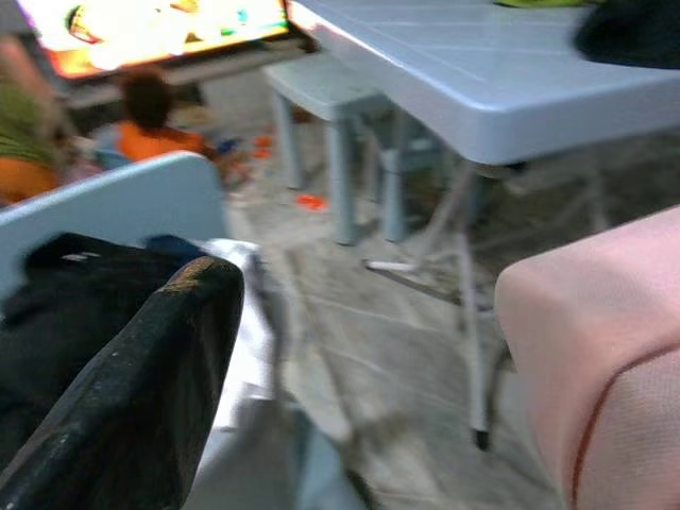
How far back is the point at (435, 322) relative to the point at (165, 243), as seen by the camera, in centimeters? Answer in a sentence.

The point at (435, 322) sits deeper in the scene than the point at (165, 243), by 66.7 cm.

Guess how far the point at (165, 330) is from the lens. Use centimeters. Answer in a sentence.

From the viewpoint of this photo, the point at (165, 330) is 6.7 cm away.

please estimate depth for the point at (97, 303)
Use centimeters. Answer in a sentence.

The estimated depth of the point at (97, 303) from the camera is 35.6 cm.

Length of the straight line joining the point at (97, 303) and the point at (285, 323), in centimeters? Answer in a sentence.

distance from the point at (97, 303) to the point at (285, 323) is roughly 15.7 cm

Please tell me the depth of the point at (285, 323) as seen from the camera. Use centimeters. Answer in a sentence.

The photo places the point at (285, 323) at a depth of 38.7 cm.

